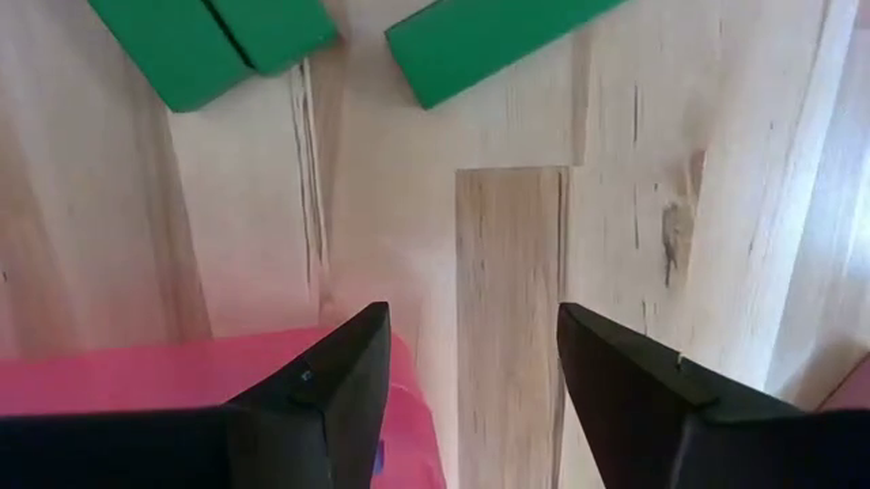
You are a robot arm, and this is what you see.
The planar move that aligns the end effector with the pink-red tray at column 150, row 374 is 11 cm to the left and 4 cm down.
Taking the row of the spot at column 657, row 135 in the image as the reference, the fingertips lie below it.
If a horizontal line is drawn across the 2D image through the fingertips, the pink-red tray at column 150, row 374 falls below it.
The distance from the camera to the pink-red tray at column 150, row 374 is 15 cm.
